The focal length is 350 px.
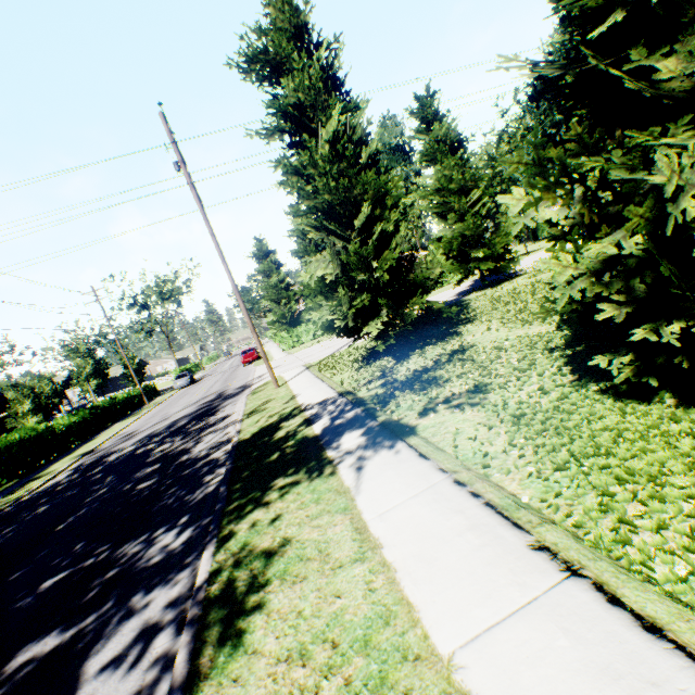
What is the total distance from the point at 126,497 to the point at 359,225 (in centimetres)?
1019

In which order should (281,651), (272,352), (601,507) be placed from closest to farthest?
(281,651), (601,507), (272,352)

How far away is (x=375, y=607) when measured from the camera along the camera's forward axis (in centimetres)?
291

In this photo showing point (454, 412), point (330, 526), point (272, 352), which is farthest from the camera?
point (272, 352)

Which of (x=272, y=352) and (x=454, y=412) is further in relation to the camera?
(x=272, y=352)

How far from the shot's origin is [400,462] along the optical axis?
5.08 metres

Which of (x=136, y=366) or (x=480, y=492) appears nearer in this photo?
(x=480, y=492)

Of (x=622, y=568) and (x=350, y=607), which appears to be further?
(x=350, y=607)

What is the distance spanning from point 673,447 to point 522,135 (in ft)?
245

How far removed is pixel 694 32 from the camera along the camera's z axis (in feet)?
8.29

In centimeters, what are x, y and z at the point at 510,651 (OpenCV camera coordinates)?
(105, 195, 224)

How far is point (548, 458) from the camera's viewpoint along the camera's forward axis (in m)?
4.01

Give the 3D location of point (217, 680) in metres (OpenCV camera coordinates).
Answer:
(-1.05, 2.69, 2.81)

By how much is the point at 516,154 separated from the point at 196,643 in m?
5.67

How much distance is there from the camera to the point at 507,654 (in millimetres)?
2225

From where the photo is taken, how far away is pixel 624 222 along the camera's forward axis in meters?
3.85

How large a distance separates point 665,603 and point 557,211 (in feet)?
12.8

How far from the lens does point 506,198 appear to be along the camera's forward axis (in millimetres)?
4426

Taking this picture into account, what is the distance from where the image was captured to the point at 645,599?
222 cm

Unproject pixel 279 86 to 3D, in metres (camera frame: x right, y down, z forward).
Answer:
(-2.28, -8.78, 11.69)

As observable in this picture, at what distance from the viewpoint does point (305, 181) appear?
11133 mm

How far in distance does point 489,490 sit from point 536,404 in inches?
88.9

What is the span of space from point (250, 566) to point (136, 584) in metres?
2.05
